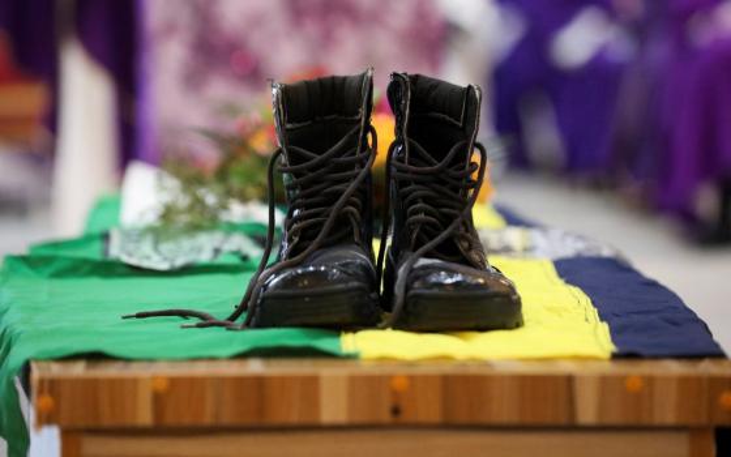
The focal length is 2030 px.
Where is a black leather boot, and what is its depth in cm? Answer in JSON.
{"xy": [315, 213], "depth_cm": 195.1}
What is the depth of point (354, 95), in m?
1.974
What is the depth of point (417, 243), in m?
1.933
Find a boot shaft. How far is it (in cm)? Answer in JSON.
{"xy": [430, 146], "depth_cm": 197.0}
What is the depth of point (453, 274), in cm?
185.0
